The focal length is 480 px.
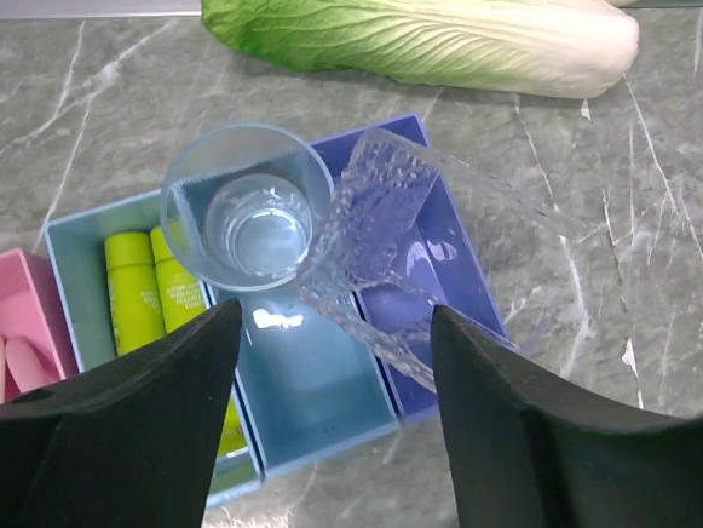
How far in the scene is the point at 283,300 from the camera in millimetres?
328

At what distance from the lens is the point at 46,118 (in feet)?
1.108

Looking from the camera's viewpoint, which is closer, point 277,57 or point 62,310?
point 62,310

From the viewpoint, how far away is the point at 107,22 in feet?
1.159

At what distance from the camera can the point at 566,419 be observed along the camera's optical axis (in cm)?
6.2

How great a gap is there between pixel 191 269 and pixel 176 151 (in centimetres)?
14.8

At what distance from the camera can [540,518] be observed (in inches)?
2.63

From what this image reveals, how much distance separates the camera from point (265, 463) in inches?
9.67

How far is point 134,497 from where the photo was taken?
8.1 cm

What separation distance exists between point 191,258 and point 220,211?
4.2cm

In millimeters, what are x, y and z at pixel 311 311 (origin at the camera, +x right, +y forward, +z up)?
(-28, 329, -33)

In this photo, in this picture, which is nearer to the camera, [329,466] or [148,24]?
[329,466]

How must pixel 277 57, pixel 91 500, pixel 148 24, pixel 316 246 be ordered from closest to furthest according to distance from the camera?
pixel 91 500
pixel 316 246
pixel 277 57
pixel 148 24

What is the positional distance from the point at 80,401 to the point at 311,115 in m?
0.312

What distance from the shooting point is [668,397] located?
1.136ft

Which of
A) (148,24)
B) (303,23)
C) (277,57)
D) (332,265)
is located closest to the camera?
(332,265)

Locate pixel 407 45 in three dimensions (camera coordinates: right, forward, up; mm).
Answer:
(37, 309, 144)

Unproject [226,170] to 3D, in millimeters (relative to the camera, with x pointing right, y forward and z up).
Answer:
(-68, 258, 51)

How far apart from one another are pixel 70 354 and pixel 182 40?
0.791 feet

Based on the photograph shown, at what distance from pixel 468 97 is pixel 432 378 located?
257 mm

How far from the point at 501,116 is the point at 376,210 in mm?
190

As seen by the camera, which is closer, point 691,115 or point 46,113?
point 46,113

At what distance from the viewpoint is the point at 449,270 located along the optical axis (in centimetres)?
31.7
